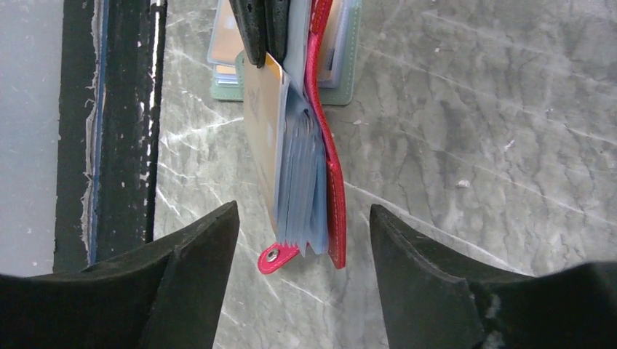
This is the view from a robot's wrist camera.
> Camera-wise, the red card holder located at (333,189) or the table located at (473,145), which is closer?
the red card holder
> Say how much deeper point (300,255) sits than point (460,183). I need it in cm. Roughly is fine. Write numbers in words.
four centimetres
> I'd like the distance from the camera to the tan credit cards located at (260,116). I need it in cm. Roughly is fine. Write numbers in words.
twelve centimetres
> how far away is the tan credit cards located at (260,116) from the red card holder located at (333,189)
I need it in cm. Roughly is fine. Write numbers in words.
four centimetres
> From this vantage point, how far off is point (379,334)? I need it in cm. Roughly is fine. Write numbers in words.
nineteen centimetres
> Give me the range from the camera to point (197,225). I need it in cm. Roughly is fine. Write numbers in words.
eleven centimetres
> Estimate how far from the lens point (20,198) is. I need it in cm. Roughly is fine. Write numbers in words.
thirty-two centimetres
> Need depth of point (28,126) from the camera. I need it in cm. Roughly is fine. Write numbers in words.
thirty-two centimetres
